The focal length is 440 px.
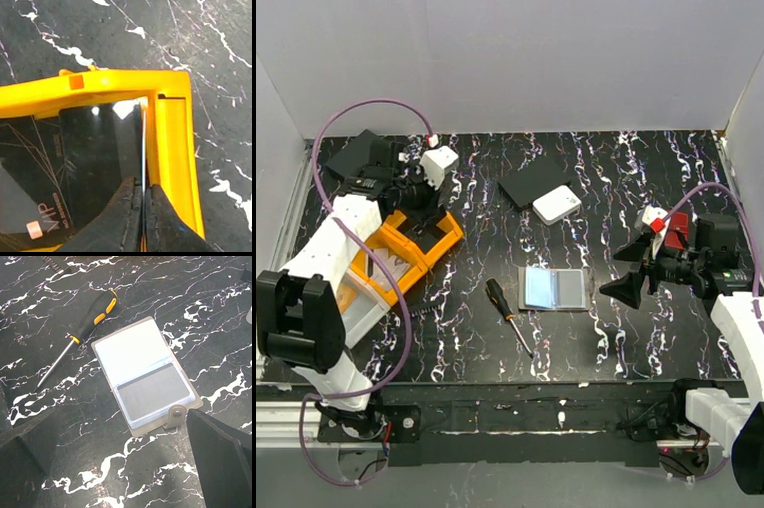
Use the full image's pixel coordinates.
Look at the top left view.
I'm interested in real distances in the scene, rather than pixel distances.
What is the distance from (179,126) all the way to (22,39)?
122 millimetres

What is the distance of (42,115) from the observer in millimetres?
290

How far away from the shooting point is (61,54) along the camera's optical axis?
0.290 metres

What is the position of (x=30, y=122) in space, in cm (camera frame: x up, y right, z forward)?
(0.2, -6.3, 29.1)

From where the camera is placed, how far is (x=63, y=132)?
289mm

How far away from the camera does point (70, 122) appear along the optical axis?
28.8 centimetres

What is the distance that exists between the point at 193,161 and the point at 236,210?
57mm

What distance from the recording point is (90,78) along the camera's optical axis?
0.694 ft

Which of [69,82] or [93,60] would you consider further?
[93,60]

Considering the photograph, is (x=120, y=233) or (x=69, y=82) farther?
(x=69, y=82)

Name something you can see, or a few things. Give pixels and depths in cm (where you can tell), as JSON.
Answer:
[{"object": "thin card", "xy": [144, 133]}, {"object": "black card marked VIP", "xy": [14, 184], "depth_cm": 29.6}]

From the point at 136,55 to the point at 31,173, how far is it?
105 mm

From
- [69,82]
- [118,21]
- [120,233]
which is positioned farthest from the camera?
[118,21]

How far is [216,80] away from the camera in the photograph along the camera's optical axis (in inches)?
11.03

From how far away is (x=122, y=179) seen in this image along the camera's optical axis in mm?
287

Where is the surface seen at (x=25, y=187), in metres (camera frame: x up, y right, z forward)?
(-0.041, -0.067, 0.295)

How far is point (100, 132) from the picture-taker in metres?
0.287

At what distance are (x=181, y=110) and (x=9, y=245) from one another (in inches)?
5.98
